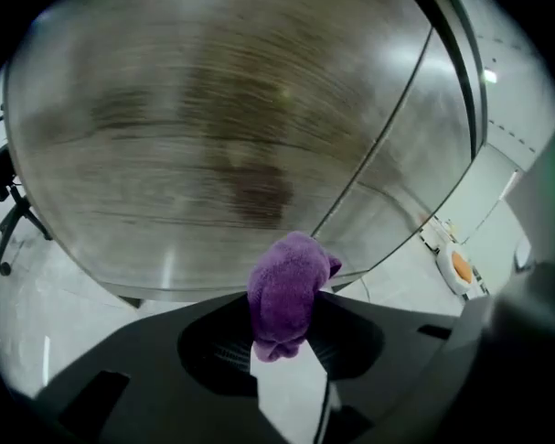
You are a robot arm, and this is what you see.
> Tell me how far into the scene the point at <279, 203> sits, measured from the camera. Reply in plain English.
The distance between the camera and the point at <279, 203> comes out to 0.128 meters.
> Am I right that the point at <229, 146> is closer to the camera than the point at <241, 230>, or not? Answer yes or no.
Yes
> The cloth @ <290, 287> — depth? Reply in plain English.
The distance between the camera and the cloth @ <290, 287> comes out to 0.072 meters.
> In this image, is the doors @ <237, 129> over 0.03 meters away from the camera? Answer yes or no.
Yes
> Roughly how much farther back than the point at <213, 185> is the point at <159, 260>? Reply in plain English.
Behind the point at <213, 185>, at a greater camera distance, sits the point at <159, 260>, by 0.043 meters.
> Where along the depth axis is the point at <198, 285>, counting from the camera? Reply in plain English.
Along the camera's viewing axis, the point at <198, 285> is 0.207 meters out.
